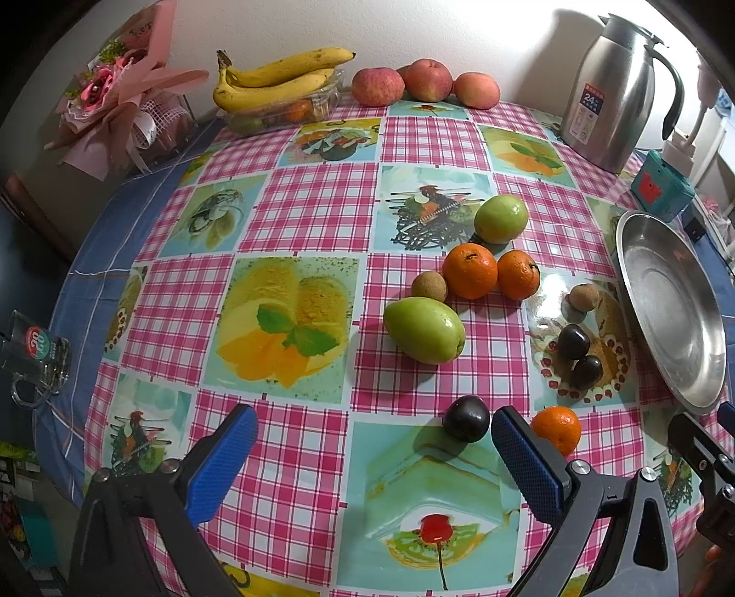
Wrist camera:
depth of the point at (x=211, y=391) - 18.8 centimetres
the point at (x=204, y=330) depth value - 20.9 centimetres
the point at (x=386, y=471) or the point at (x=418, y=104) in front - the point at (x=386, y=471)
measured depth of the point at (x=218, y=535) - 13.7 centimetres
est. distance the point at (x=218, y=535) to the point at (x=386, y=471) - 13.5 centimetres
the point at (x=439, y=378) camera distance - 18.3 centimetres
